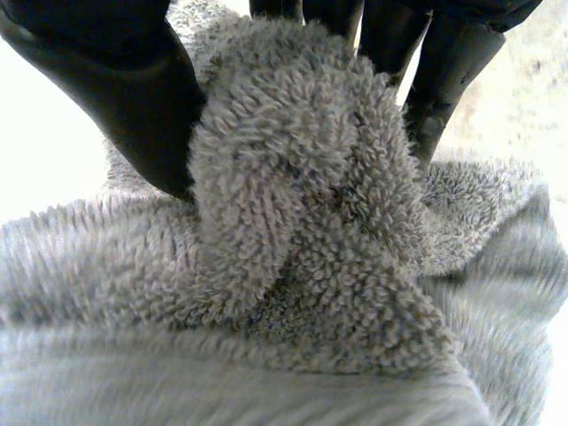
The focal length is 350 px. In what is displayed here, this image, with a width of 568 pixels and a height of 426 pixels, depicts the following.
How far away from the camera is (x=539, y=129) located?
44.1 centimetres

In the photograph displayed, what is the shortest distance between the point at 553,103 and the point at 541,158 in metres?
0.068

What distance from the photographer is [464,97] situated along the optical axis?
482 mm

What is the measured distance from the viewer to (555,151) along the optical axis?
1.436 feet

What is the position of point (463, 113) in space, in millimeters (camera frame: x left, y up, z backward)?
(-256, 136, -487)

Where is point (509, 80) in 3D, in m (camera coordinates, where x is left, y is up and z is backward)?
(-0.296, 0.168, -0.447)

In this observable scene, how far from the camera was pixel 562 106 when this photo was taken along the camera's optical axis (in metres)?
0.423

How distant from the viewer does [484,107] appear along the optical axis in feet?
1.544

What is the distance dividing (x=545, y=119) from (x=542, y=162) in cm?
5.5

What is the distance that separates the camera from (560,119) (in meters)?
0.427

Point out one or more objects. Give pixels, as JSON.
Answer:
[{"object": "towel", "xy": [293, 222]}]

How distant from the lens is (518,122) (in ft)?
1.483

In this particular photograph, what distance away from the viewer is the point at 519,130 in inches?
17.86
